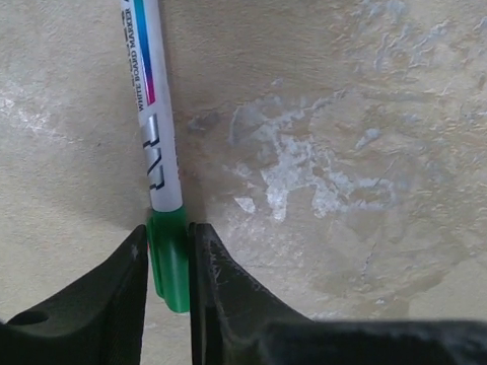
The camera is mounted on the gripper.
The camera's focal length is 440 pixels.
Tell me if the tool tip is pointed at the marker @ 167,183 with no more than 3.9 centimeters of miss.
yes
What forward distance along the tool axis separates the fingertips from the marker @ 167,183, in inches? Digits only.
0.2
